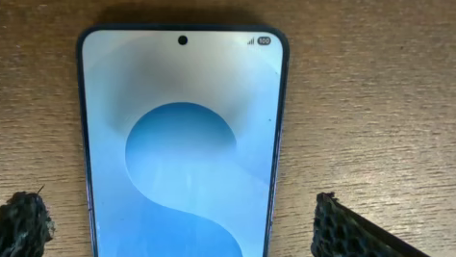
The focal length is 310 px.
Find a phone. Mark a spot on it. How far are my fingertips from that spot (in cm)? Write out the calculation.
Where the fingertips would meet: pixel (183, 213), depth ≈ 9.5 cm
Phone: pixel (182, 83), depth ≈ 11.7 cm
Ahead = object depth - fingertip depth = 11.7 - 9.5 = 2.2 cm
Right of the fingertips ≈ -0.1 cm
Down from the fingertips ≈ -4.1 cm
Total distance = sqrt(ahead^2 + right^2 + down^2) = sqrt(2.2^2 + (-0.1)^2 + (-4.1)^2) = 4.7 cm
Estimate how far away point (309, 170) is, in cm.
13.7
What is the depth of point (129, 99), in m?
0.12
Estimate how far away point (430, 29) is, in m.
0.12
